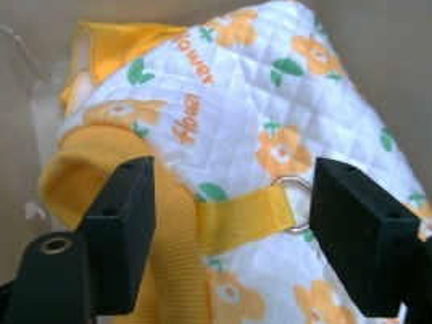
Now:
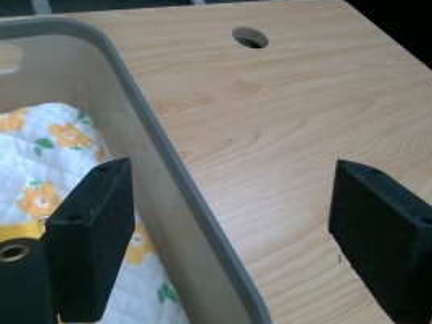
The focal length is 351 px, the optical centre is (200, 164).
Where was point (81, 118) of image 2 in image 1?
[316, 25]
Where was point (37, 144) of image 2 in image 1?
[276, 67]
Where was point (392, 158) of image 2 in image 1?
out of view
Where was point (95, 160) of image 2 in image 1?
[358, 97]
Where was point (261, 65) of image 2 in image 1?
out of view
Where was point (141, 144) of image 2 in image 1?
out of view
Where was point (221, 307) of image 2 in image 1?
out of view
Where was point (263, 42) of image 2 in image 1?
out of view
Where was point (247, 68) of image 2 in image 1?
out of view
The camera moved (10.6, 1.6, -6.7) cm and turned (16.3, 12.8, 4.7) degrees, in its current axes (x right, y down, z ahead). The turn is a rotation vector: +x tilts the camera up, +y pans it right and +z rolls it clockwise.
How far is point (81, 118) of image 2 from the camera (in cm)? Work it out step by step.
In image 1: (316, 25)
Lens distortion: small
With the camera's turn undone = (316, 25) rotated by (-16.3, -12.8, -4.7) degrees = (222, 130)
Shift in x = 222 - 81 = 141 px
Pixels from centre = 222 - 200 = 22 px
Depth = (focal length × move right - pixels from centre × move ahead) / shift = (351 × 10.6 - 22 × (-6.7)) / 141 = (3720.6 - (-147.4)) / 141 = 3868 / 141 = 27.4 cm
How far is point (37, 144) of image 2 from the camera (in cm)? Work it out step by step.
In image 1: (276, 67)
Lens distortion: small
With the camera's turn undone = (276, 67) rotated by (-16.3, -12.8, -4.7) degrees = (191, 168)
Shift in x = 191 - 37 = 154 px
Pixels from centre = 191 - 200 = -9 px
Depth = (focal length × move right - pixels from centre × move ahead) / shift = (351 × 10.6 - (-9) × (-6.7)) / 154 = (3720.6 - 60.3) / 154 = 3660.3 / 154 = 23.8 cm
